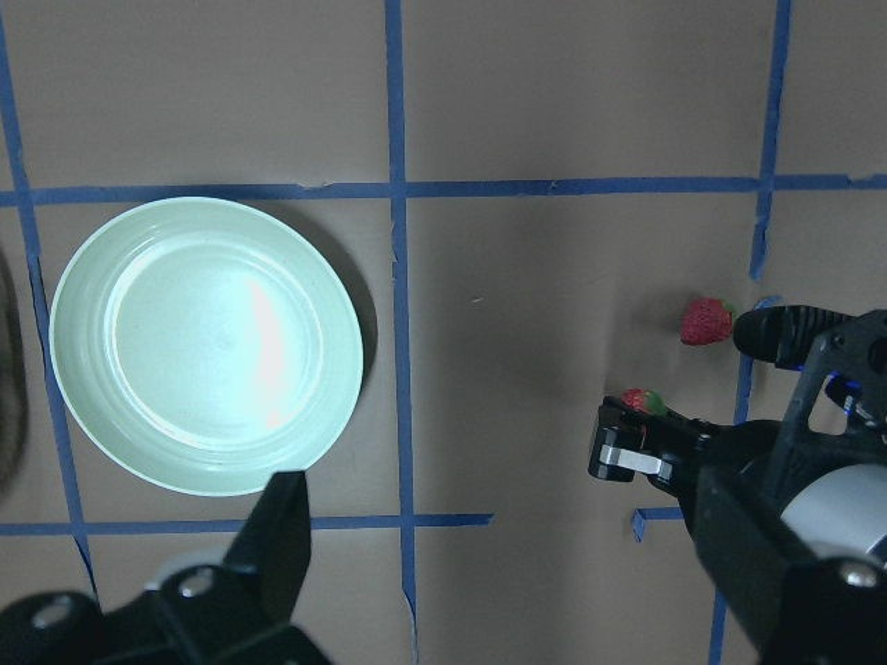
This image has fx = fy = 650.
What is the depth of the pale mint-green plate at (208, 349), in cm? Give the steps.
True size ≈ 19.7 cm
Edge pixels: (68, 407), (339, 283)
Size in the image = √((339 − 68)² + (407 − 283)²) = 298 px
Depth = focal length × true size ÷ size in the image = 650 × 19.7 ÷ 298 = 43.0 cm
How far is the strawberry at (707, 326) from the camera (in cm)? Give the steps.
True size ≈ 3.0 cm
Edge pixels: (707, 298), (707, 344)
Size in the image = 344 − 298 = 46 px
Depth = focal length × true size ÷ size in the image = 650 × 3.0 ÷ 46 = 42.4 cm
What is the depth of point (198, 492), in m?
0.44
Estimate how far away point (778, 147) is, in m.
0.42
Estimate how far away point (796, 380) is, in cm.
46.0
